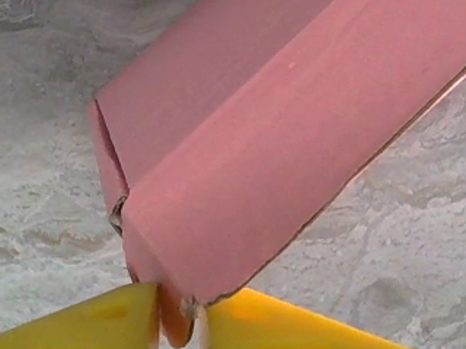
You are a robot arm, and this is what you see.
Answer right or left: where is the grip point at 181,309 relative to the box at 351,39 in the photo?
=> left
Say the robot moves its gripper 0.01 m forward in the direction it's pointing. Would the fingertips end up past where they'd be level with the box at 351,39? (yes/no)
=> No.
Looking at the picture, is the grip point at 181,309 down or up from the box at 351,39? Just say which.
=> down
